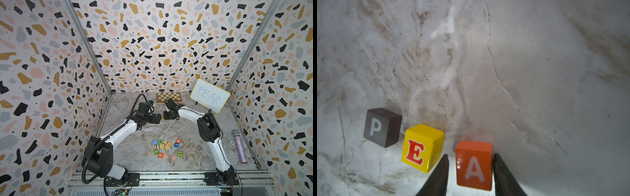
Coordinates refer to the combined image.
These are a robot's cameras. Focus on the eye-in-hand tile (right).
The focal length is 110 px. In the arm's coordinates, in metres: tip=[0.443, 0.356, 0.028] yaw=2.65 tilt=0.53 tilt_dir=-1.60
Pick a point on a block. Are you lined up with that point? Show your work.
Block: pixel (473, 165)
Where the gripper would land: (471, 159)
Gap right in the image ≈ 0.003 m
Gap up in the image ≈ 0.001 m
Image right, in the arm's axes = (cos(yaw), sin(yaw)) = (cos(2.65), sin(2.65)) = (-0.882, 0.472)
Image up, in the arm's axes = (-sin(yaw), cos(yaw)) = (-0.472, -0.882)
Move = gap right × image right + gap up × image up = 0.003 × (-0.882, 0.472) + 0.001 × (-0.472, -0.882) = (-0.003, 0.001) m
Target = tip + move = (0.443, 0.356) + (-0.003, 0.001) = (0.440, 0.357) m
Distance to move = √((-0.003)² + 0.001²) = 0.003 m
Lined up (within 0.02 m)? 0.003 < 0.02, so yes
